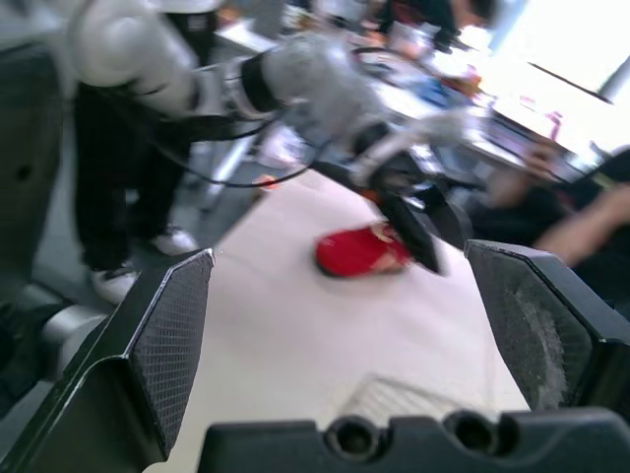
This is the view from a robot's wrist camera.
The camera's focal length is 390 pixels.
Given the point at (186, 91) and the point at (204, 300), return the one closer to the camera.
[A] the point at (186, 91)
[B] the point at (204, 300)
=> B
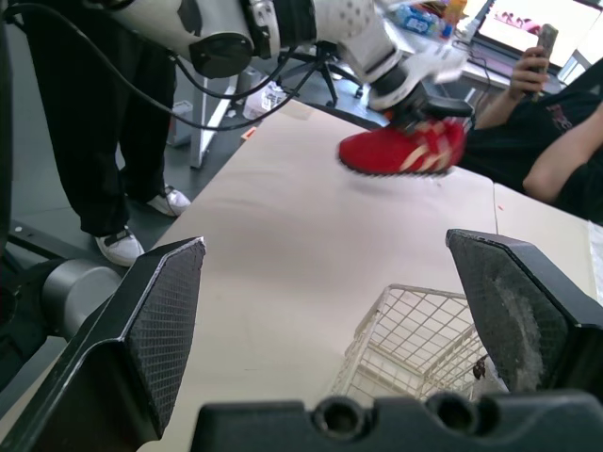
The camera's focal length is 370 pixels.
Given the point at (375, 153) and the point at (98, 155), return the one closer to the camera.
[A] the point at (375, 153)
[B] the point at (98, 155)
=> A
